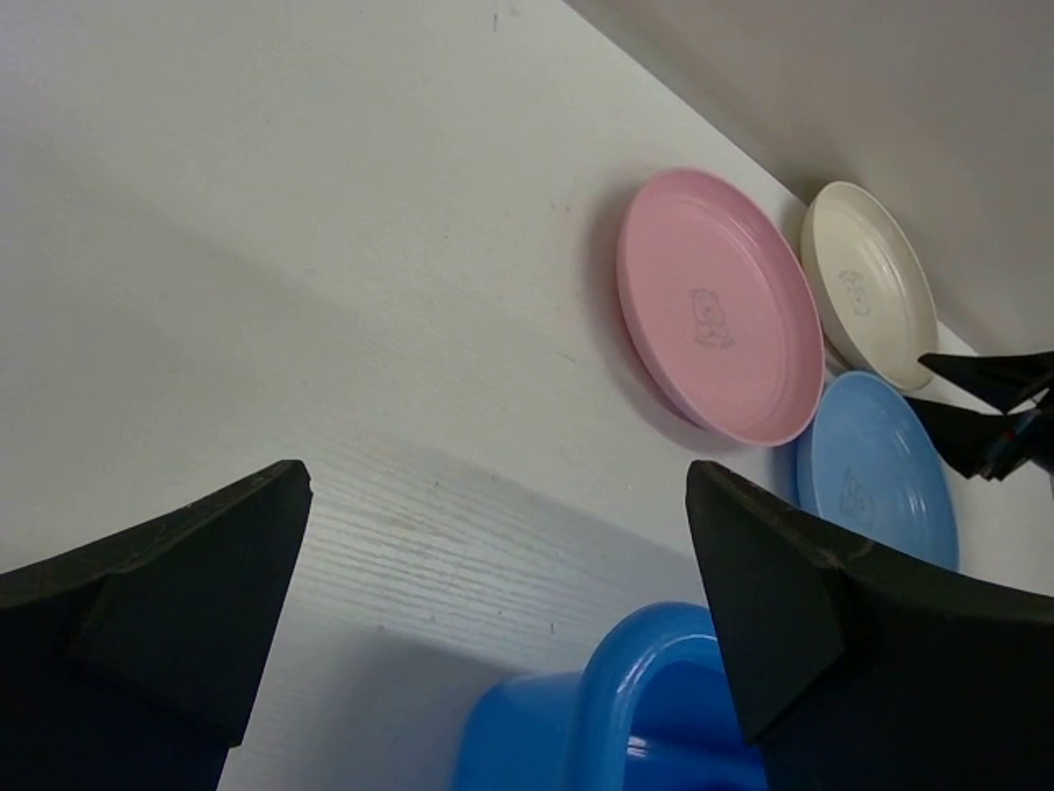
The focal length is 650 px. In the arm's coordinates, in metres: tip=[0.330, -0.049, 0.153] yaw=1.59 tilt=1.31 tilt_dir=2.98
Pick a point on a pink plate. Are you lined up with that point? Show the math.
Pink plate: at (720, 307)
Spot straight below the gripper: (321, 552)
Error right in the image ≈ 0.259 m
Error up in the image ≈ 0.187 m
Image right, in the arm's axes = (cos(yaw), sin(yaw)) = (cos(1.59), sin(1.59)) = (-0.019, 1.000)
Image up, in the arm's axes = (-sin(yaw), cos(yaw)) = (-1.000, -0.019)
Move = error right × image right + error up × image up = 0.259 × (-0.019, 1.000) + 0.187 × (-1.000, -0.019) = (-0.192, 0.255) m
Goal = tip + move = (0.330, -0.049) + (-0.192, 0.255) = (0.138, 0.206) m
Length of the move = √((-0.192)² + 0.255²) = 0.319 m
Lined up (within 0.02 m)? 0.319 ≥ 0.02, so no
